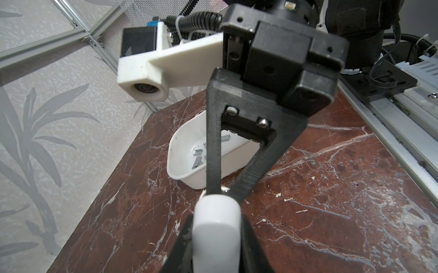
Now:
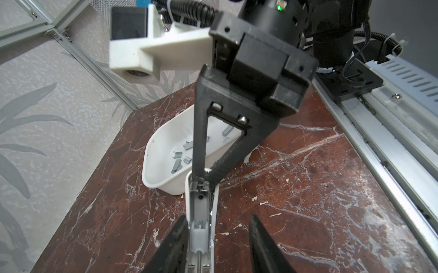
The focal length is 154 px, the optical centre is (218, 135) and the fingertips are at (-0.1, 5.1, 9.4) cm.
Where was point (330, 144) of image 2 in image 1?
[359, 143]
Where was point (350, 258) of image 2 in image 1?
[387, 257]
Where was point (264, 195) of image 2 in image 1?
[288, 191]
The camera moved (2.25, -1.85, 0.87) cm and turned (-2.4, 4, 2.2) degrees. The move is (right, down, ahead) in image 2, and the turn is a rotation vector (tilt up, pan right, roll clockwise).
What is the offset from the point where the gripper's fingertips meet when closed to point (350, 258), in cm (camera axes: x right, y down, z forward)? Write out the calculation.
Same point in image 1: (387, 257)
Lens distortion: small
Corrected for the turn = (387, 257) rotated by (2.4, -4, -2.2) degrees = (364, 233)
Shift in y = 233 - 258 = -25 px
Pixels from centre = 233 - 135 = 98 px
Depth = (focal length * move down - pixels from centre * move ahead) / shift = (154 * (-1.85) - 98 * 0.87) / (-25) = (-284.9 - 85.26) / (-25) = -370.16 / (-25) = 14.8 cm
Right of the camera: about 12.8 cm
Down from the camera: about 11.1 cm
From the fingertips = (right, down, depth) - fingertips = (12.8, 11.1, 14.8) - (-0.1, 5.1, 9.4) = (12.9, 6.0, 5.4) cm
Between the fingers? no
